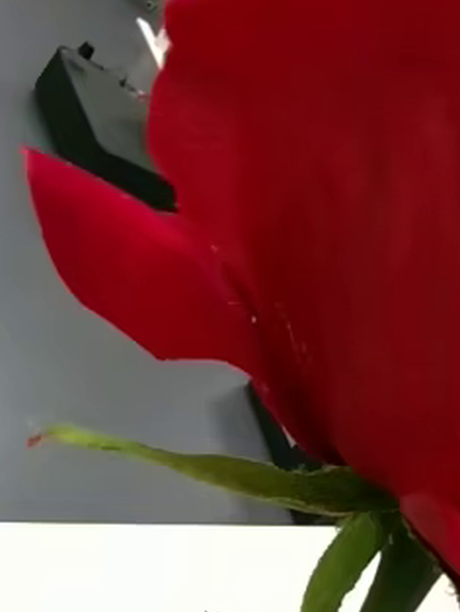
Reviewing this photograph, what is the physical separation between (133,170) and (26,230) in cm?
51.5

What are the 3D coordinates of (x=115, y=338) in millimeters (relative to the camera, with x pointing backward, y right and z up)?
(-2317, -331, -101)

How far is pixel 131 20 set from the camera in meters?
4.444

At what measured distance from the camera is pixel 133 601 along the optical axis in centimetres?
61.1

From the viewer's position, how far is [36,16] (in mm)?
3596

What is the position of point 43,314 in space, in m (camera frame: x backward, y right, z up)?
(-2.173, -0.503, -0.031)

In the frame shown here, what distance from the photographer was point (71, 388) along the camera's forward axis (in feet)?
6.654

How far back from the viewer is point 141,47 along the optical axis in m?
4.233

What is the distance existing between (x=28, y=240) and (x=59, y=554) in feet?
6.119

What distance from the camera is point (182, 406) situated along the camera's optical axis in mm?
2286

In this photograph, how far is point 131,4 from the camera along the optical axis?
463.9 cm

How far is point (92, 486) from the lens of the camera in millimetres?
1839

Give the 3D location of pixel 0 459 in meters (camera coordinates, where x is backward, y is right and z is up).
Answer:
(-1.721, -0.502, -0.341)

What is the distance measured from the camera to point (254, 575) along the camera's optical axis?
725 millimetres
